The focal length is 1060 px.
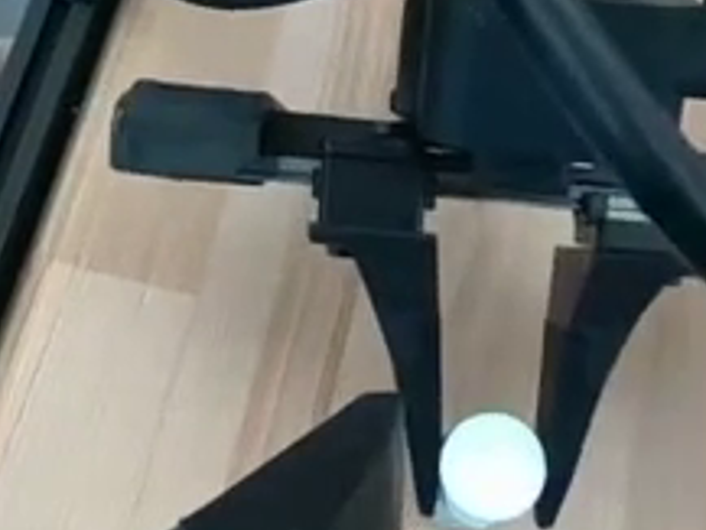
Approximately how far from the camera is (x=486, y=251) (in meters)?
0.337

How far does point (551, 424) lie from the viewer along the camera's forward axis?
0.833 feet

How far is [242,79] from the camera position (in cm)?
35.3

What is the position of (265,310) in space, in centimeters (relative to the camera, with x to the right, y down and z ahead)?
(-2.5, 1.4, 32.9)

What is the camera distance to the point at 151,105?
0.769 feet

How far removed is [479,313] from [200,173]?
123 millimetres

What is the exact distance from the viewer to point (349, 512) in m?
0.082

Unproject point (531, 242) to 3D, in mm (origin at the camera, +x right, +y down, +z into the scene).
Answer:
(58, -7, 338)

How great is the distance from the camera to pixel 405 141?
0.791ft

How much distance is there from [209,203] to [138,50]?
0.191ft

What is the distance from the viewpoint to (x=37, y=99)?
346 mm

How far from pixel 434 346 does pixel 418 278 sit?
0.060 ft

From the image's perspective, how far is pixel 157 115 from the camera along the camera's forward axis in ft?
0.768

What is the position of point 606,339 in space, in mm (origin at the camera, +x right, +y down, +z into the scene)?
(61, 18, 247)

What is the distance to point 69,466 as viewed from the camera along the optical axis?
0.313 meters
